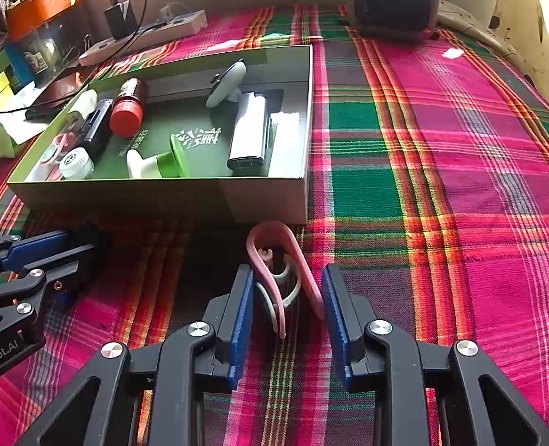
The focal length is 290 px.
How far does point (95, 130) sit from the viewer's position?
20.4cm

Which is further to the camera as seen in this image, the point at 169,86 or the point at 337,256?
the point at 169,86

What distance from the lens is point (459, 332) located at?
10.4 cm

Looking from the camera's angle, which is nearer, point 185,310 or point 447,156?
point 185,310

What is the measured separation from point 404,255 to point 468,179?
0.07 m

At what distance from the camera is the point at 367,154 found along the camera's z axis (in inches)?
6.76

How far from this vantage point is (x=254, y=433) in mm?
95

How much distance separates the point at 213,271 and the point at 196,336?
6.4cm

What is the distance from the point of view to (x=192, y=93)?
23.8cm

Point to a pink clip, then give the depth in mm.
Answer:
[283, 266], 134 mm

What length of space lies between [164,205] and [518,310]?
0.19 metres

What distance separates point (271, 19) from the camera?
375 millimetres

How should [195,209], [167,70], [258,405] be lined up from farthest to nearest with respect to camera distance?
[167,70] → [195,209] → [258,405]

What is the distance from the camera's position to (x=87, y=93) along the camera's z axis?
226 millimetres

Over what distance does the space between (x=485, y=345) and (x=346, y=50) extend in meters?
0.30

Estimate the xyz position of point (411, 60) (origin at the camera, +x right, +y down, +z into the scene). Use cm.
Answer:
(14.6, -17.1, 24.8)

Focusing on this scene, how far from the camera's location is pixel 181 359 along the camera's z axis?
0.07m

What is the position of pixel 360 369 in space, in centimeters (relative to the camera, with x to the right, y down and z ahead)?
(2.3, 4.1, 7.0)
